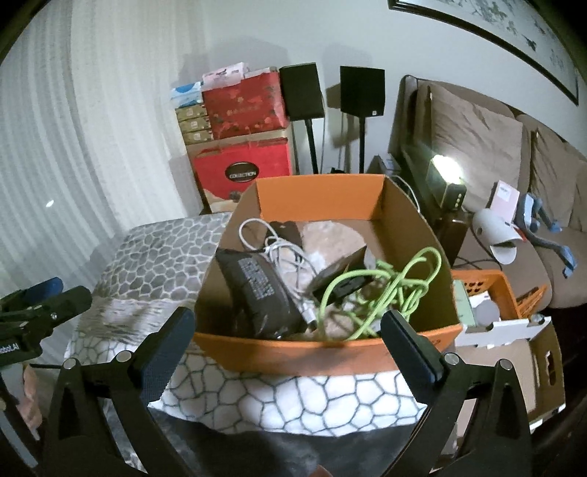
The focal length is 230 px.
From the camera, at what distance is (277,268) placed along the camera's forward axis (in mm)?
285

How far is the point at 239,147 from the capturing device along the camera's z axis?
69.0 cm

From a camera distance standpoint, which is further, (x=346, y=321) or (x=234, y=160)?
(x=234, y=160)

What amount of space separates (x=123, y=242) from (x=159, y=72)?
595 mm

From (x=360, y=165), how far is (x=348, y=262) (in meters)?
0.90

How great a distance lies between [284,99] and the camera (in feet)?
2.29

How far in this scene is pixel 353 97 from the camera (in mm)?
754

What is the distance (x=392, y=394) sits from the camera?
0.602 ft

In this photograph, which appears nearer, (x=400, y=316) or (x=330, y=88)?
(x=400, y=316)

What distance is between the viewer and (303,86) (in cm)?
65.6

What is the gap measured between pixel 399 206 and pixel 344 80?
29.14 inches

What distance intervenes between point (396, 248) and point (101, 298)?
55.8 cm

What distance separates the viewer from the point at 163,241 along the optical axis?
17.28 inches

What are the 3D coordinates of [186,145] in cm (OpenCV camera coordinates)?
(-39.4, -38.3, 75.3)

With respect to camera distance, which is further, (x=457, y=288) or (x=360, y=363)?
(x=457, y=288)

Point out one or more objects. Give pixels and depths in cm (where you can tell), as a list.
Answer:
- green cable (389, 286)
- black power adapter (256, 290): 21.1 cm
- white cable (271, 246)
- beige sofa (477, 146)
- white-and-brown carton (517, 344)
- orange cardboard box (323, 196): 39.3 cm

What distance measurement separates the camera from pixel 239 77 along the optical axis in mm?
594

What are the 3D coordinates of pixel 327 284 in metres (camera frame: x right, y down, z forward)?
(0.043, 0.044, 0.245)
